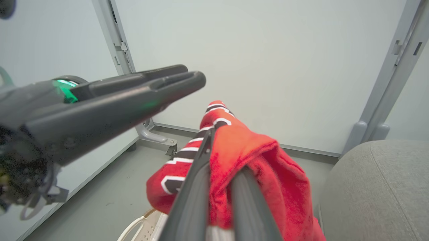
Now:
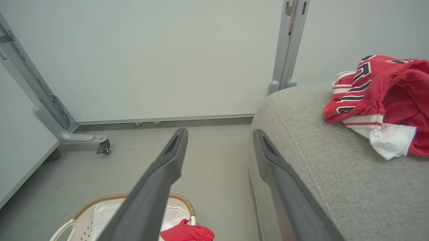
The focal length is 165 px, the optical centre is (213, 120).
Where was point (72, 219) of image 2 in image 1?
[143, 216]
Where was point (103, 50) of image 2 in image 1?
[192, 67]
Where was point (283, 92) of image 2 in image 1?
[387, 146]
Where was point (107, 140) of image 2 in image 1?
[176, 144]
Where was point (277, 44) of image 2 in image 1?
[375, 83]
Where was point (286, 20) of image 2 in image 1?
[391, 60]
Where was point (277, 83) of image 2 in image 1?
[364, 124]
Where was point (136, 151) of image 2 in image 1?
hidden
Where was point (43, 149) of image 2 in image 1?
[126, 141]
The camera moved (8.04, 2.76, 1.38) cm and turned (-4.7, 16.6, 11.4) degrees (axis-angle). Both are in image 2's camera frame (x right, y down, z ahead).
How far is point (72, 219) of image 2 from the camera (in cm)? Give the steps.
Match in image 1: (143, 216)
Lens distortion: too large to triangulate
Depth by eye ≈ 35.8 cm
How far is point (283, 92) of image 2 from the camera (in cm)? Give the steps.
Match in image 1: (387, 146)
Lens distortion: too large to triangulate
Depth by eye ≈ 38.4 cm
